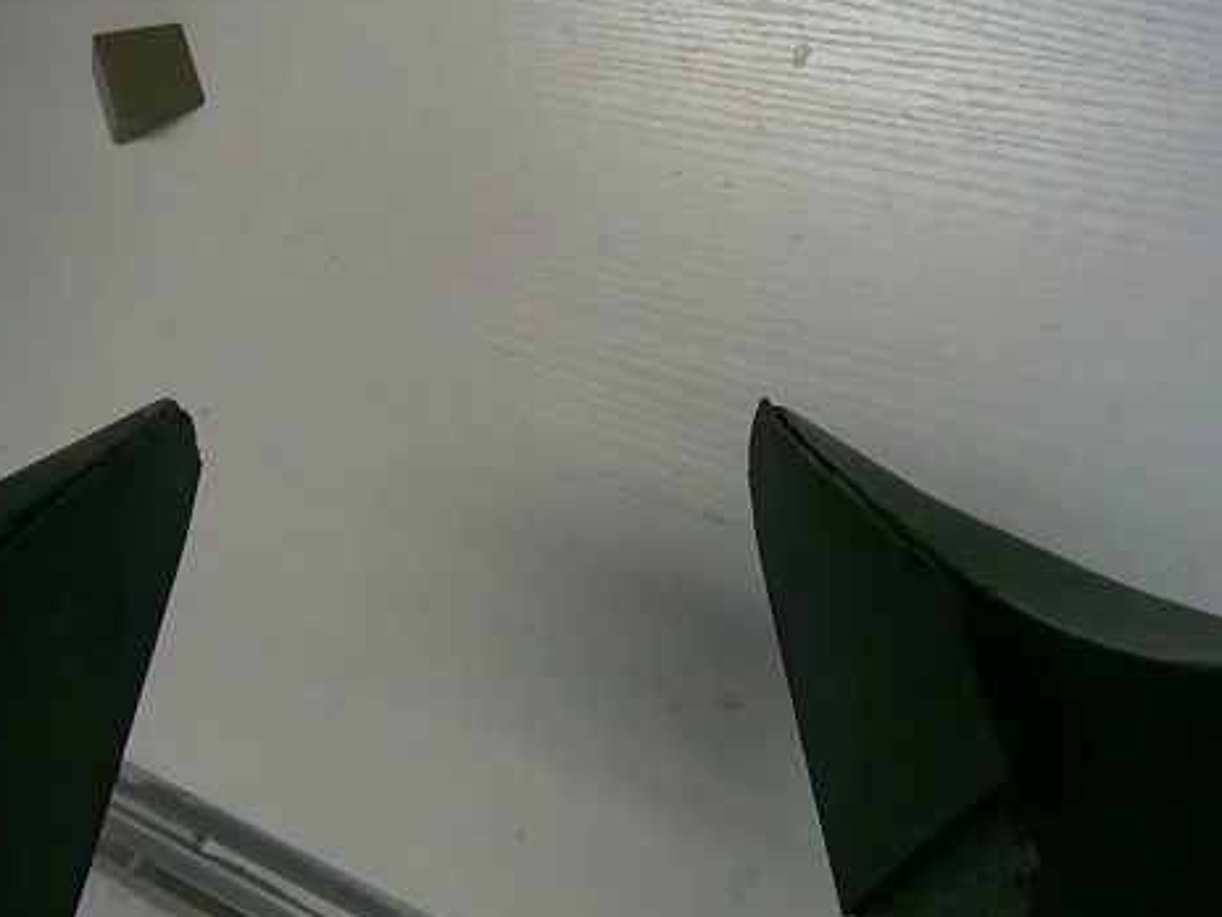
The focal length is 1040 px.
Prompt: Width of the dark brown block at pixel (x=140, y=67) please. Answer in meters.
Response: 0.031

